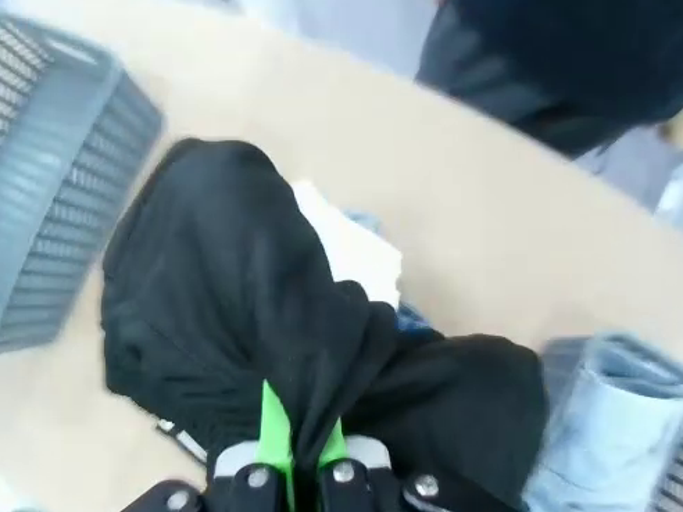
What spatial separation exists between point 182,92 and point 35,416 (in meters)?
0.397

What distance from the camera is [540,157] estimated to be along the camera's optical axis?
0.459 m

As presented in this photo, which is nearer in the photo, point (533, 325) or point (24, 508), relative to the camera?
point (533, 325)

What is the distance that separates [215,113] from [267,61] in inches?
2.95

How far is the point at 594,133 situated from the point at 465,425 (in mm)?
641

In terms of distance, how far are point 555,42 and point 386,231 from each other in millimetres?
287

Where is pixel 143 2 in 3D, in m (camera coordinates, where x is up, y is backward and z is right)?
(0.303, -0.510, -0.230)

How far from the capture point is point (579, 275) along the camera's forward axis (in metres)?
0.446

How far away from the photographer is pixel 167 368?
15.5 cm

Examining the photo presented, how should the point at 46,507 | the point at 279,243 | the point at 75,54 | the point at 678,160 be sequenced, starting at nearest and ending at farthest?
the point at 279,243, the point at 75,54, the point at 46,507, the point at 678,160

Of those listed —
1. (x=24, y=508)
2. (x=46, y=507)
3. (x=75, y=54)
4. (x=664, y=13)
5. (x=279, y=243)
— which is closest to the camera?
(x=279, y=243)

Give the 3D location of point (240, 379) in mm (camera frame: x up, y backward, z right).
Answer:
(-36, -142, -29)

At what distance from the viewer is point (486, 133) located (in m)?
0.465

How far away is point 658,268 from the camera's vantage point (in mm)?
440

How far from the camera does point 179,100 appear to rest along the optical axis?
1.621ft

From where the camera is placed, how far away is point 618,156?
4.323 ft

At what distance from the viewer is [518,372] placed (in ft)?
0.509

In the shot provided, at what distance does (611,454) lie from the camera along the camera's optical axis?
29.1 centimetres

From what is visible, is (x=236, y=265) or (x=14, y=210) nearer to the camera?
(x=236, y=265)

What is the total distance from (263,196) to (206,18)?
0.437 metres

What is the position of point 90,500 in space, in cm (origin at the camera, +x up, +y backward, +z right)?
(-26.7, -46.0, -27.6)

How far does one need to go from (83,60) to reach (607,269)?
1.820ft

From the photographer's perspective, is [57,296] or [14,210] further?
[14,210]
